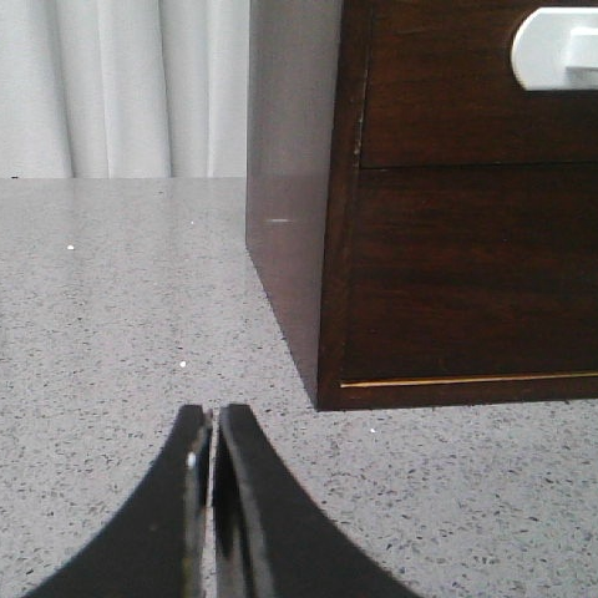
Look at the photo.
What's the camera depth reading for the drawer at <475, 80>, in centimetres? No need to be exact. Answer in JSON.
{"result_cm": 24}

Give the lateral move that would center the gripper on the drawer at <475, 80>. Report lengths in centimetres. No need to be exact. Answer in JSON. Positive means right.
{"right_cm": 10}

